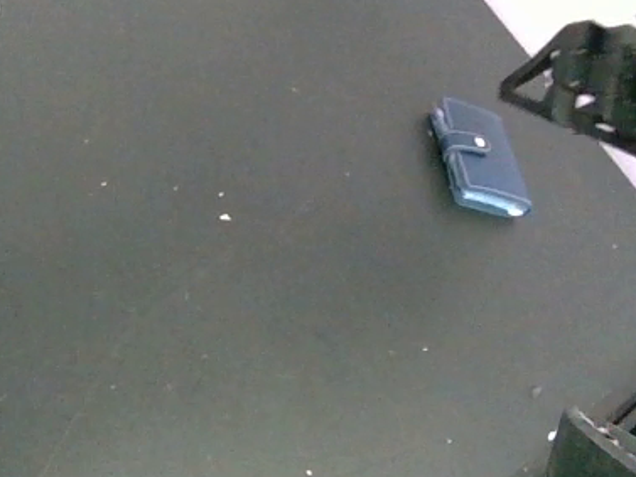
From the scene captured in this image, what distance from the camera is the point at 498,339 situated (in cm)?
49.7

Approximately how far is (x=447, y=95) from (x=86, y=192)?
0.382 metres

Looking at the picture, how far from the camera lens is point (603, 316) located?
582mm

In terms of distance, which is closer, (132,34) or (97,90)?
(97,90)

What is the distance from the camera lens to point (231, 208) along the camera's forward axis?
0.426 meters

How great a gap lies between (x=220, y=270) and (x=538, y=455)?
0.815 feet

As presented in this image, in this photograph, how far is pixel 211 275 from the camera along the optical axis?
0.391 m

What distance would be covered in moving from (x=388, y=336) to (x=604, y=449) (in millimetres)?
358

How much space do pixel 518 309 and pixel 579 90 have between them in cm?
17.3

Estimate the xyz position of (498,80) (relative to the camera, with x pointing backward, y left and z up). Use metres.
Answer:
(-0.704, -0.185, 0.164)

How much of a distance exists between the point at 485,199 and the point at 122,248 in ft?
1.025

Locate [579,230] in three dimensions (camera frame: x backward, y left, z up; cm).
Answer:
(-63.2, -23.6, 0.8)

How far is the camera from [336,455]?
0.375 m

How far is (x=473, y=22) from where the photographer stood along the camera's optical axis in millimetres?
747

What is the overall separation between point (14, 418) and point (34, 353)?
0.110 feet

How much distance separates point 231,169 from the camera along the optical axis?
17.45 inches

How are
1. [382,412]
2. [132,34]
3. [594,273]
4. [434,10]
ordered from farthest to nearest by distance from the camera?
1. [434,10]
2. [594,273]
3. [132,34]
4. [382,412]

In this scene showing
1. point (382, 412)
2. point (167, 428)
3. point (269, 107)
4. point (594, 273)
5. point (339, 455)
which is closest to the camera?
point (167, 428)

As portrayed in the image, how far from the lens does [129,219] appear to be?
0.379 metres

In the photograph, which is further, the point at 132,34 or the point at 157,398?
the point at 132,34

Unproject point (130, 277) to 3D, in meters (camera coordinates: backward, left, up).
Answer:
(-0.361, 0.104, -0.022)

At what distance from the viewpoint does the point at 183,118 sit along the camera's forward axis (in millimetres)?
444
